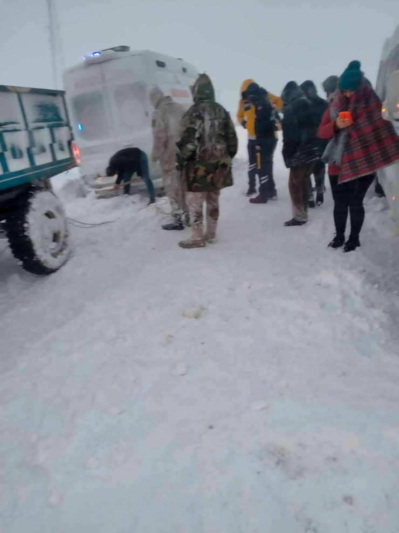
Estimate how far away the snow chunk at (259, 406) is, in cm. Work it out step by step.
Opposite edges: (251, 408), (267, 403)
True size ≈ 9.5 cm
Size in the image = √((267 − 251)² + (408 − 403)²) = 17 px
Focal length ≈ 370 px
Distance = focal length × true size ÷ size in the image = 370 × 9.5 ÷ 17 = 206.8 cm
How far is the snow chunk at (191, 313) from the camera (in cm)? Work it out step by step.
Opposite edges: (182, 314), (202, 311)
True size ≈ 16.4 cm
Size in the image = √((202 − 182)² + (314 − 311)²) = 20 px
Distance = focal length × true size ÷ size in the image = 370 × 16.4 ÷ 20 = 303.4 cm
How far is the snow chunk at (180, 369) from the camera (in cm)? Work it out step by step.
Opposite edges: (173, 369), (187, 369)
True size ≈ 9.4 cm
Size in the image = 187 − 173 = 14 px
Distance = focal length × true size ÷ size in the image = 370 × 9.4 ÷ 14 = 248.4 cm
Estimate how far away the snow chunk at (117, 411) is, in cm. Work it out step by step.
Opposite edges: (107, 412), (126, 410)
True size ≈ 10.7 cm
Size in the image = √((126 − 107)² + (412 − 410)²) = 19 px
Distance = focal length × true size ÷ size in the image = 370 × 10.7 ÷ 19 = 208.4 cm
